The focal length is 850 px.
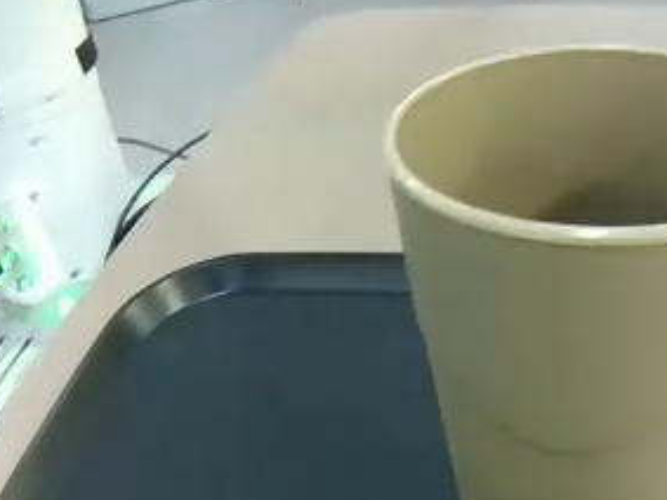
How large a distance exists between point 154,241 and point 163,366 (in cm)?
11.4

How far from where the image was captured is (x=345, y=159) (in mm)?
517

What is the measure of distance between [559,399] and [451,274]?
0.03 m

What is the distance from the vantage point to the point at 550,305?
5.30 inches

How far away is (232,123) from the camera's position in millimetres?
591

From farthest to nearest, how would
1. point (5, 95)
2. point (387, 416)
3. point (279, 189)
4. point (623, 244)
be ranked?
point (5, 95) → point (279, 189) → point (387, 416) → point (623, 244)

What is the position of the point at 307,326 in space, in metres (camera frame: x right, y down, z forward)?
(-0.012, 0.034, 0.383)

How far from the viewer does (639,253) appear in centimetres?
12.5

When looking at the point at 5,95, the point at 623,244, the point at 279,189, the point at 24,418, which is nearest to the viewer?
the point at 623,244

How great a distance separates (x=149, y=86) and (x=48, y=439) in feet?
9.85

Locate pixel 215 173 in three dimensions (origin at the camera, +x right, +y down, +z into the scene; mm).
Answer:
(-74, -48, 533)

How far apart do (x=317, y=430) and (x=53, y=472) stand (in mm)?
111

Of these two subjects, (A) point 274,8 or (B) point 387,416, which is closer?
(B) point 387,416

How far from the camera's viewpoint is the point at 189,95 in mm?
3034

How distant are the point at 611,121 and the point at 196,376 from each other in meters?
0.23

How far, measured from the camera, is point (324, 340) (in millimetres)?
372

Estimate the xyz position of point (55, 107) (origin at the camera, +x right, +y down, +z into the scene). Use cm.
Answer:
(-21.8, -11.3, 64.2)

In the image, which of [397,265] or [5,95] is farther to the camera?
[5,95]

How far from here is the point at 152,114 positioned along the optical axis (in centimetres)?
295.4

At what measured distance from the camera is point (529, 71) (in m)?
0.19

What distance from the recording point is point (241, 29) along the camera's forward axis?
11.715 ft

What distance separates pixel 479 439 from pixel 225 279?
25.8cm

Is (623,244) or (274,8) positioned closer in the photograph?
(623,244)
